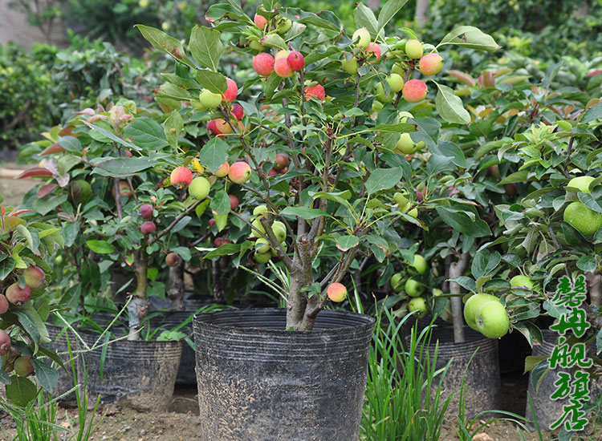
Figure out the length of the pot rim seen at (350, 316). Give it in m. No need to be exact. ~0.3 meters
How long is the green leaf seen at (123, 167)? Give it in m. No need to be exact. ~0.1 meters
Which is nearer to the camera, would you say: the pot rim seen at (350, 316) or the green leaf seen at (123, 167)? the green leaf
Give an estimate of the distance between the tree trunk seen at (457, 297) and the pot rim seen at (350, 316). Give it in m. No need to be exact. ~0.3 meters
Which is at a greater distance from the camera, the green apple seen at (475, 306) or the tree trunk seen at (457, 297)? the tree trunk
